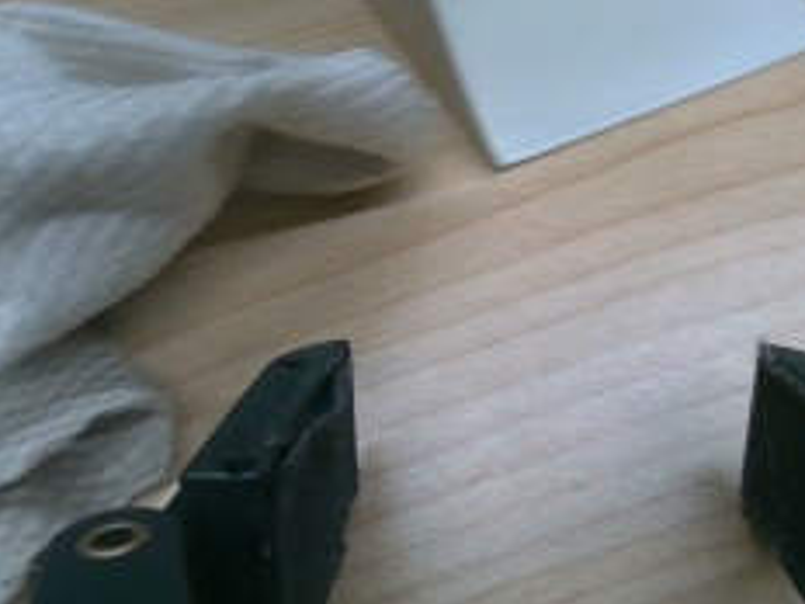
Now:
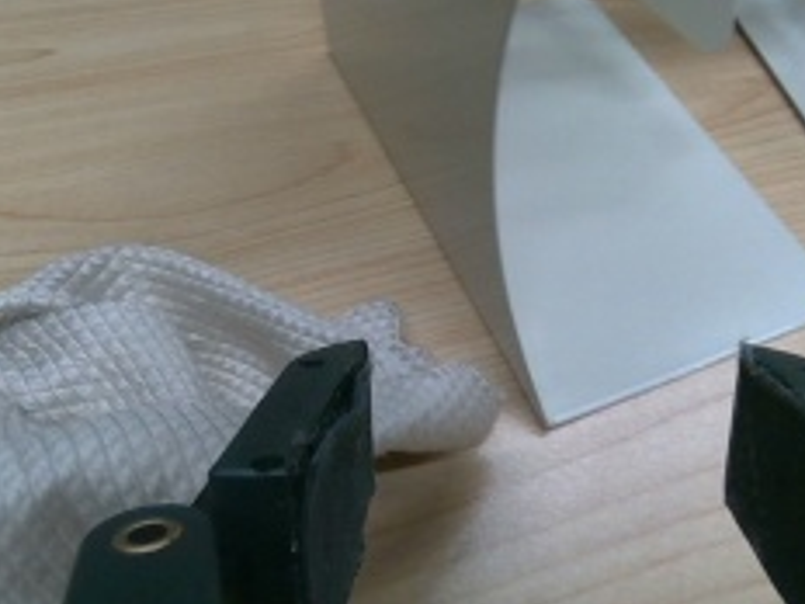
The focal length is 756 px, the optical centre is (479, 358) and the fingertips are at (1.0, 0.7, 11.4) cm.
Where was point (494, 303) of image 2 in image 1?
[436, 57]
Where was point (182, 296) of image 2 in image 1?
[71, 46]
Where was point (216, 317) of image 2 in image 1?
[110, 68]
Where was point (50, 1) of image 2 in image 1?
out of view
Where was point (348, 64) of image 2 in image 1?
out of view
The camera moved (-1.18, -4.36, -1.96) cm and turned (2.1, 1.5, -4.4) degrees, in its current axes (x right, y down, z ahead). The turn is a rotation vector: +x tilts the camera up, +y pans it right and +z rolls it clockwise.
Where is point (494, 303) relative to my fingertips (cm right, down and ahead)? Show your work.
Same point in image 1: (436, 57)
Lens distortion: small
Without the rotation = (436, 57) rotated by (-2.1, -1.5, 4.4) degrees = (439, 85)
Shift in y = 85 − 303 = -218 px
Pixels from centre = 85 − 358 = -273 px
Depth = (focal length × move down − pixels from centre × move ahead) / shift = (756 × (-4.36) − (-273) × (-1.96)) / (-218) = (-3296.16 − 535.08) / (-218) = -3831.24 / (-218) = 17.6 cm
Right of the camera = (x − centre x) × depth / focal length = (494 − 479) × 17.6 / 756 = 0.3 cm
Down from the camera = (y − centre y) × depth / focal length = (303 − 358) × 17.6 / 756 = -1.3 cm
From the fingertips = (right, down, depth) − fingertips = (0.3, -1.3, 17.6) − (1.0, 0.7, 11.4) = (-0.7, -2.0, 6.2) cm
Would closing now pinch that exact spot? no
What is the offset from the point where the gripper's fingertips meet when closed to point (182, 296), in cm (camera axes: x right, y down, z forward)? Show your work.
Same point in image 1: (71, 46)
Lens distortion: small
Without the rotation = (71, 46) rotated by (-2.1, -1.5, 4.4) degrees = (76, 43)
Shift in y = 43 − 296 = -253 px
Pixels from centre = 43 − 358 = -315 px
Depth = (focal length × move down − pixels from centre × move ahead) / shift = (756 × (-4.36) − (-315) × (-1.96)) / (-253) = (-3296.16 − 617.4) / (-253) = -3913.56 / (-253) = 15.5 cm
Right of the camera = (x − centre x) × depth / focal length = (182 − 479) × 15.5 / 756 = -6.1 cm
Down from the camera = (y − centre y) × depth / focal length = (296 − 358) × 15.5 / 756 = -1.3 cm
From the fingertips = (right, down, depth) − fingertips = (-6.1, -1.3, 15.5) − (1.0, 0.7, 11.4) = (-7.1, -2.0, 4.1) cm
Would closing now pinch that exact spot? no
